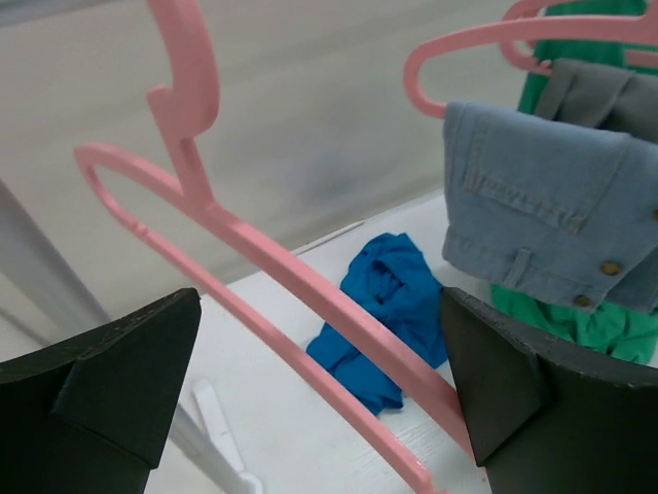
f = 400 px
measured depth of the spot at x=555, y=395 ... 7.3 cm
the spot at x=290, y=310 depth ... 73.9 cm
which farther the spot at x=513, y=466 vs the spot at x=477, y=291 ... The spot at x=477, y=291
the spot at x=217, y=466 depth ... 40.0 cm
the spot at x=560, y=407 z-depth ... 7.1 cm
estimated 3D distance, the spot at x=560, y=407 to the spot at x=555, y=395 ... 0.2 cm
